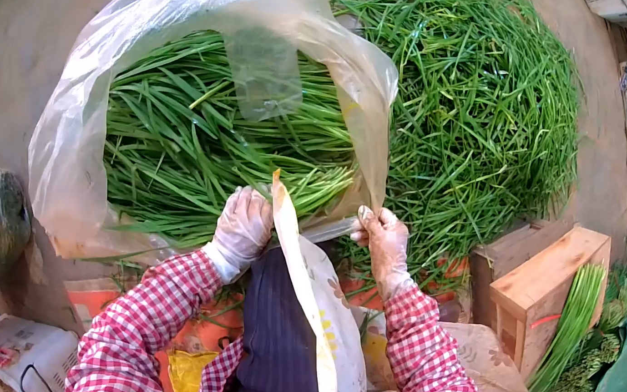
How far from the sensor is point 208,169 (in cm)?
39.2

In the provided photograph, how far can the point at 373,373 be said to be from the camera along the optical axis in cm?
39.9

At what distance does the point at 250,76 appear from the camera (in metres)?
0.350

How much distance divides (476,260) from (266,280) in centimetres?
55.1

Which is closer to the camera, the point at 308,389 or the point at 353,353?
the point at 308,389

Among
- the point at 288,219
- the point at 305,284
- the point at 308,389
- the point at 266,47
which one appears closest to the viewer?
the point at 308,389

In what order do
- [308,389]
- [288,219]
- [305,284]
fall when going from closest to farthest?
[308,389], [305,284], [288,219]

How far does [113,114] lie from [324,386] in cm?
47.3

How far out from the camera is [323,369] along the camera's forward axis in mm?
184

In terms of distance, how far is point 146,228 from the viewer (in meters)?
0.389

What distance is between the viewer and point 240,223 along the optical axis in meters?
0.369

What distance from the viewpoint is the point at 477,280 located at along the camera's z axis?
1.984 feet

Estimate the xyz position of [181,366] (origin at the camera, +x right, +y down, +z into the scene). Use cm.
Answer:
(-25.1, 31.2, 40.8)

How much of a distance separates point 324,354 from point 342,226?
0.240m

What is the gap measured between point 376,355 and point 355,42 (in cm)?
52.2

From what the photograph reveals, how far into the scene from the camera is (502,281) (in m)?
0.470

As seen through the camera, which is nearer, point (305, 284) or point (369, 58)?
point (305, 284)

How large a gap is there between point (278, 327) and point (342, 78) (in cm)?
31.0

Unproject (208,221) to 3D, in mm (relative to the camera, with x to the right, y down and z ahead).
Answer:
(-161, 36, 406)

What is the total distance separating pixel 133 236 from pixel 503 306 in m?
0.703

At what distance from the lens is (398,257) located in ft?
1.212

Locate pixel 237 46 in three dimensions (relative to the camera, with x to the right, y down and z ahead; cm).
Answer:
(-9.8, -19.8, 31.9)

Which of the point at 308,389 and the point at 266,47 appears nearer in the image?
the point at 308,389
